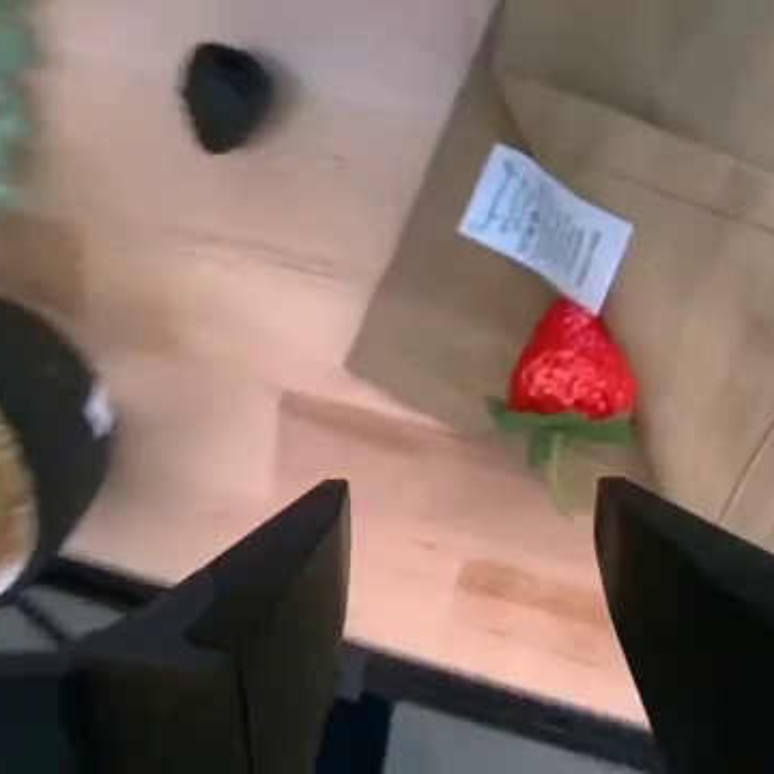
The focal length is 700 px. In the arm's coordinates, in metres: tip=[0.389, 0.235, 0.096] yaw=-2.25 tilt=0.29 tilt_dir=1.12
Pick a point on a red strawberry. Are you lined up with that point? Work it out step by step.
Red strawberry: pixel (570, 388)
Going straight down, the gripper lands at: (544, 336)
Gap right in the image ≈ 0.008 m
Gap up in the image ≈ -0.013 m
Image right, in the arm's axes = (cos(yaw), sin(yaw)) = (cos(-2.25), sin(-2.25)) = (-0.628, -0.778)
Image up, in the arm's axes = (-sin(yaw), cos(yaw)) = (0.778, -0.628)
Move = gap right · image right + gap up · image up = 0.008 · (-0.628, -0.778) + (-0.013) · (0.778, -0.628) = (-0.015, 0.002) m
Target = tip + move = (0.389, 0.235) + (-0.015, 0.002) = (0.374, 0.237) m
Distance to move = √((-0.015)² + 0.002²) = 0.015 m
Lined up (within 0.02 m)? 0.015 < 0.02, so yes
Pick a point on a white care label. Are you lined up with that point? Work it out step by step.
White care label: pixel (527, 218)
Going straight down, the gripper lands at: (544, 336)
Gap right in the image ≈ -0.008 m
Gap up in the image ≈ 0.027 m
Image right, in the arm's axes = (cos(yaw), sin(yaw)) = (cos(-2.25), sin(-2.25)) = (-0.628, -0.778)
Image up, in the arm's axes = (-sin(yaw), cos(yaw)) = (0.778, -0.628)
Move = gap right · image right + gap up · image up = -0.008 · (-0.628, -0.778) + 0.027 · (0.778, -0.628) = (0.026, -0.011) m
Target = tip + move = (0.389, 0.235) + (0.026, -0.011) = (0.415, 0.224) m
Distance to move = √(0.026² + (-0.011)²) = 0.028 m
Lined up (within 0.02 m)? 0.028 ≥ 0.02, so no
